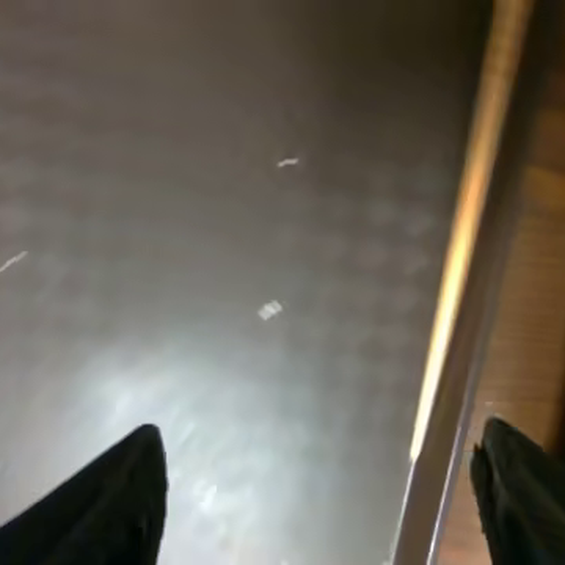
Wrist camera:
Which vertical rule-of-thirds line is the thin wooden chopstick at column 465, row 234 nearer to: right or left?
right
If the gripper moved right, as seen from its wrist camera, would that carry it toward the thin wooden chopstick at column 465, row 234?
yes
